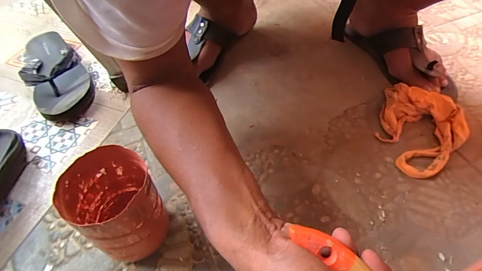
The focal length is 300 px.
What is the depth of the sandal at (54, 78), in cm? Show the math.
Endpoints: (29, 40), (73, 106)
Actual size: about 14.7 cm
Size in pixels = sqrt((73 - 29)^2 + (106 - 40)^2) = 79 px
Depth = focal length * actual size / size in pixels = 300 * 14.7 / 79 = 55.8 cm
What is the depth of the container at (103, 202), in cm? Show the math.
Endpoints: (70, 164), (162, 241)
Actual size: about 13.5 cm
Size in pixels = sqrt((162 - 70)^2 + (241 - 164)^2) = 120 px
Depth = focal length * actual size / size in pixels = 300 * 13.5 / 120 = 33.8 cm
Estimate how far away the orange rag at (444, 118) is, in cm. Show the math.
Endpoints: (373, 134), (469, 134)
Actual size: about 14.9 cm
Size in pixels = 469 - 373 = 96 px
Depth = focal length * actual size / size in pixels = 300 * 14.9 / 96 = 46.6 cm
